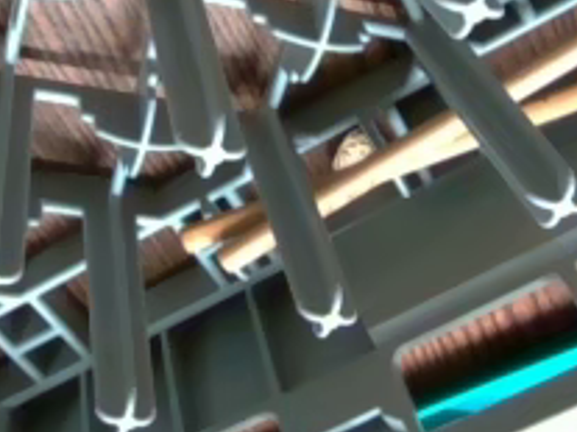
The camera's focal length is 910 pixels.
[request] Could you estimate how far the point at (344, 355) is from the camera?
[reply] 26.1 centimetres or so.
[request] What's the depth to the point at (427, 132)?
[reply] About 24.2 centimetres from the camera.
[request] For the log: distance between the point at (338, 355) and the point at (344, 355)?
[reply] Roughly 0.2 centimetres.
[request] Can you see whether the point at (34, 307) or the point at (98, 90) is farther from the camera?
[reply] The point at (34, 307) is deeper.
